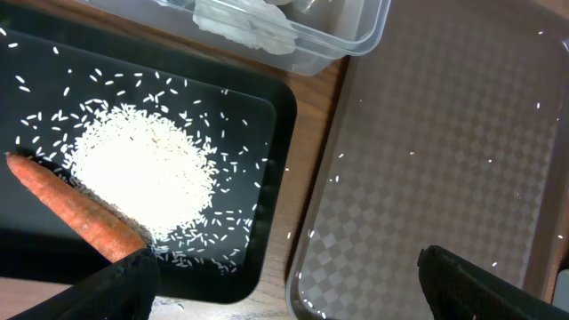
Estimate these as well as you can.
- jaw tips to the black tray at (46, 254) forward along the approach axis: 10.4 cm
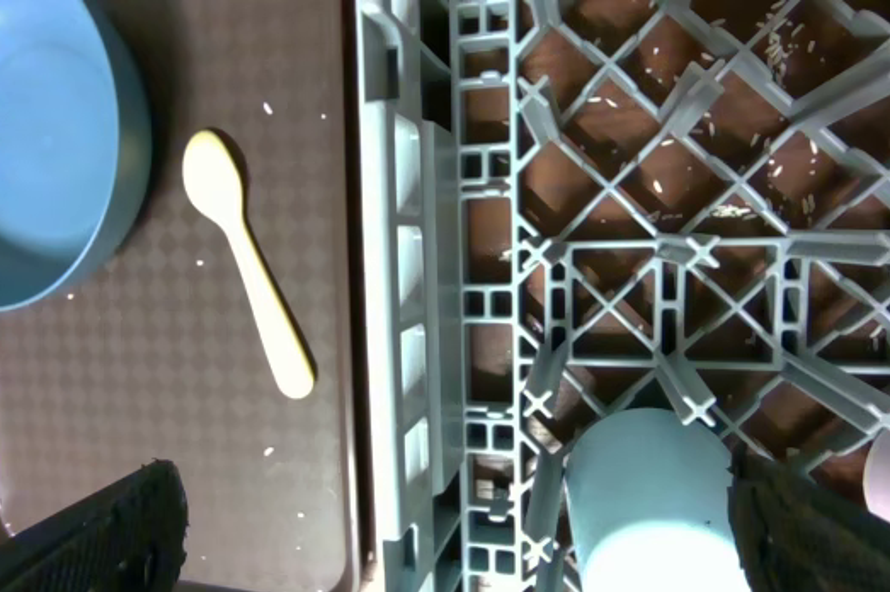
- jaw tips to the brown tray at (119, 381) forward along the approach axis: 22.3 cm
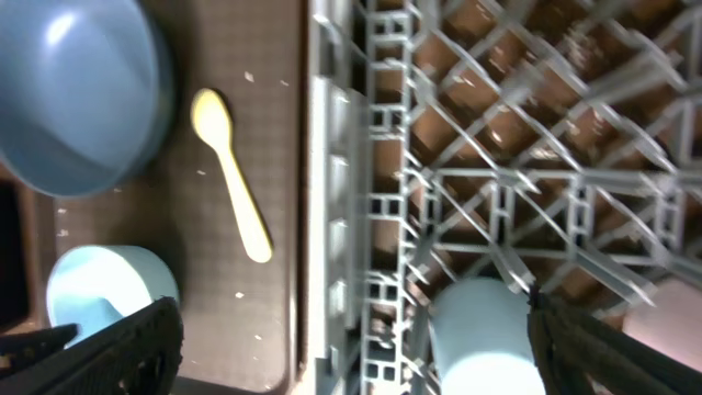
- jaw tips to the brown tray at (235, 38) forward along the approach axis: 26.2 cm
